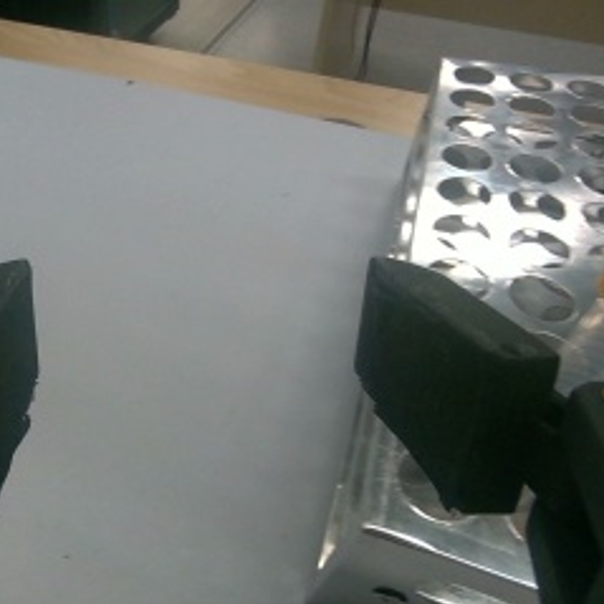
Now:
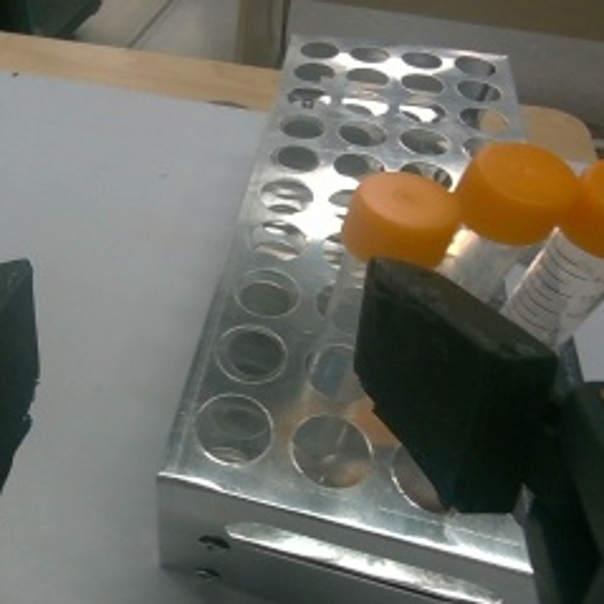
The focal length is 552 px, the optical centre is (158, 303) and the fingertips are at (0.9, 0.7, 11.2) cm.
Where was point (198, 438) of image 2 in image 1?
[402, 489]
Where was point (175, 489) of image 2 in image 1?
[380, 543]
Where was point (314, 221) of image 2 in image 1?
[496, 260]
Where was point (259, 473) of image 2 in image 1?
[473, 535]
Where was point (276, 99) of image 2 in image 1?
[434, 125]
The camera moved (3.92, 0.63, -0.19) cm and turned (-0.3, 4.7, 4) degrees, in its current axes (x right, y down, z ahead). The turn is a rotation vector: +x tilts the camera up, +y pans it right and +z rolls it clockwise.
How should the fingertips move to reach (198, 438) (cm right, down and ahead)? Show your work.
Match in image 1: (402, 489)
Lens distortion: small
With the camera's turn undone = (402, 489) rotated by (0.3, -4.7, -4) degrees = (361, 464)
Shift in x = 361 - 198 = 163 px
Pixels from centre = 361 - 158 = 203 px
Depth = (focal length · move right - pixels from centre · move ahead) / shift = (552 · 3.92 - 203 · (-0.19)) / 163 = (2163.84 - (-38.57)) / 163 = 2202.41 / 163 = 13.5 cm
Right of the camera = (x - centre x) · depth / focal length = (198 - 158) · 13.5 / 552 = 1.0 cm
Down from the camera = (y - centre y) · depth / focal length = (438 - 303) · 13.5 / 552 = 3.3 cm
Offset = (right, down, depth) - fingertips = (1.0, 3.3, 13.5) - (0.9, 0.7, 11.2) = (0.1, 2.6, 2.3) cm
Between the fingers? no
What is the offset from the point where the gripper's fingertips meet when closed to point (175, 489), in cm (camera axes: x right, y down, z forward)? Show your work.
Match in image 1: (380, 543)
Lens distortion: small
With the camera's turn undone = (380, 543) rotated by (0.3, -4.7, -4) degrees = (344, 518)
Shift in x = 344 - 175 = 169 px
Pixels from centre = 344 - 158 = 186 px
Depth = (focal length · move right - pixels from centre · move ahead) / shift = (552 · 3.92 - 186 · (-0.19)) / 169 = (2163.84 - (-35.34)) / 169 = 2199.18 / 169 = 13.0 cm
Right of the camera = (x - centre x) · depth / focal length = (175 - 158) · 13.0 / 552 = 0.4 cm
Down from the camera = (y - centre y) · depth / focal length = (489 - 303) · 13.0 / 552 = 4.4 cm
Offset = (right, down, depth) - fingertips = (0.4, 4.4, 13.0) - (0.9, 0.7, 11.2) = (-0.5, 3.7, 1.8) cm
Between the fingers? no
